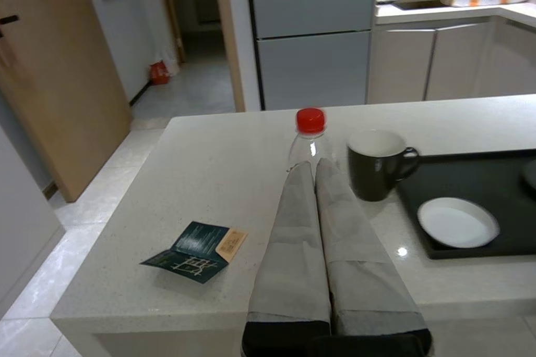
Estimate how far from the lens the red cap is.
0.364 m
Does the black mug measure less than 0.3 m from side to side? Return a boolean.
true
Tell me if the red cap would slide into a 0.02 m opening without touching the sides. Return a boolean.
false
